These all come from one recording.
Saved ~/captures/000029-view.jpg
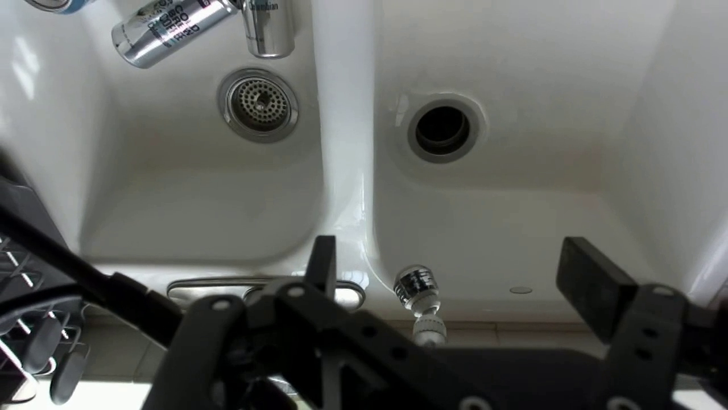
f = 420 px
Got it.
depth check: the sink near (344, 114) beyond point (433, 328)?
Yes
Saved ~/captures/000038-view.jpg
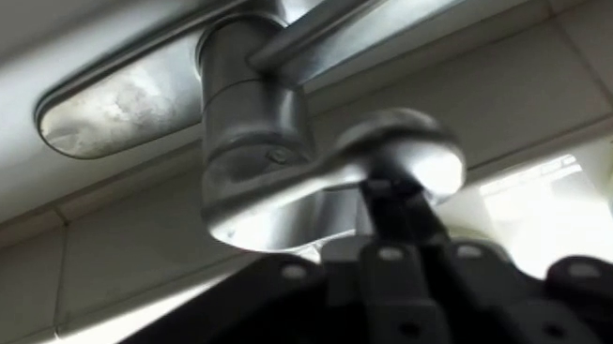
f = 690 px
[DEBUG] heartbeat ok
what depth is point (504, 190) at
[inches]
13.3
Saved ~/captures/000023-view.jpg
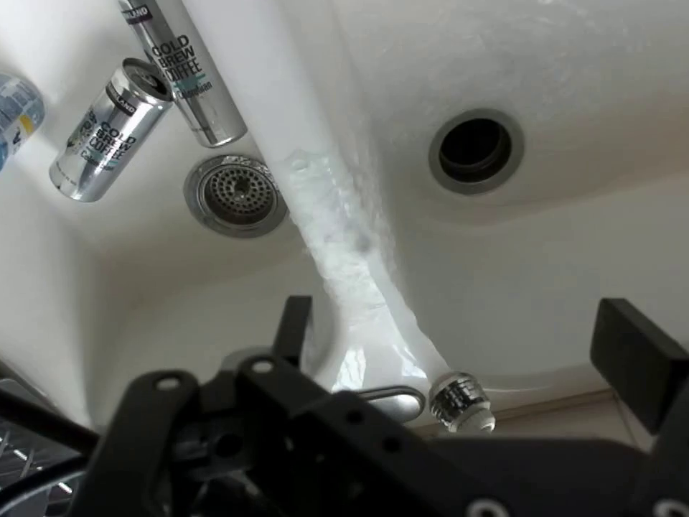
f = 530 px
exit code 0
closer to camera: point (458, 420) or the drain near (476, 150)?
point (458, 420)
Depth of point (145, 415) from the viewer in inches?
3.9
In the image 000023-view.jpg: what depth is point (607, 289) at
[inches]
22.1
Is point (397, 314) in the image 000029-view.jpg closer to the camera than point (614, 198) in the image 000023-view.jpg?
Yes
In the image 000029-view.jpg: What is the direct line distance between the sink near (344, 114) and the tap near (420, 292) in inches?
7.1
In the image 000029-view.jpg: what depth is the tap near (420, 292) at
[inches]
13.0
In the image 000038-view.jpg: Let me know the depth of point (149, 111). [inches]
14.6
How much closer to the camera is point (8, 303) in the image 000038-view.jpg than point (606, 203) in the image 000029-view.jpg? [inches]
11.5
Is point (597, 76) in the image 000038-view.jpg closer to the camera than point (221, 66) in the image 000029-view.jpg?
Yes
